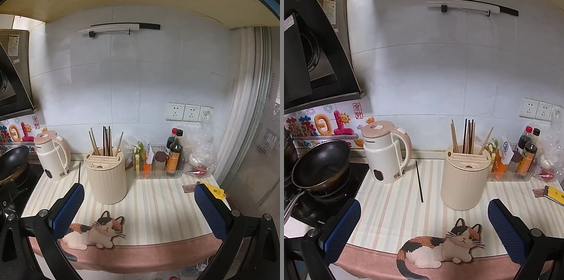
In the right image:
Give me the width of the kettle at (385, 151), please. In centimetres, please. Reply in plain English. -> Edge to edge, the kettle at (385, 151) spans 19.6 cm.
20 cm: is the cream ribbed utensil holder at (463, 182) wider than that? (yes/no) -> No.
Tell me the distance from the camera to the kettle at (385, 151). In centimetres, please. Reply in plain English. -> The estimated depth of the kettle at (385, 151) from the camera is 58.7 cm.
